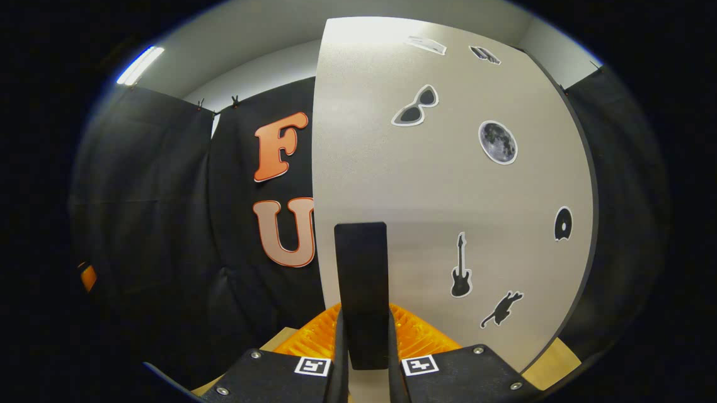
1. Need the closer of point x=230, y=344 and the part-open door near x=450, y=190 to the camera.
The part-open door near x=450, y=190
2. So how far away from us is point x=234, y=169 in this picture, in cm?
82.5 cm
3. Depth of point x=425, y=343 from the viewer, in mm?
74 mm
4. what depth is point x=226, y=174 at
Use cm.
82.1 cm
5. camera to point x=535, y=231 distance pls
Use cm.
13.3 cm
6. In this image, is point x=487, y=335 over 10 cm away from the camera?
Yes
